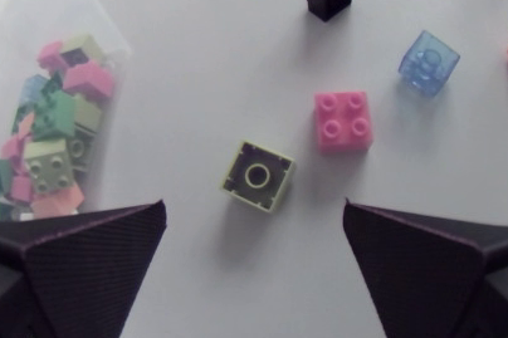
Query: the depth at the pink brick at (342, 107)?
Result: Close to 15.7 cm.
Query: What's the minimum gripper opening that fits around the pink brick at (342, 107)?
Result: About 3.1 cm across.
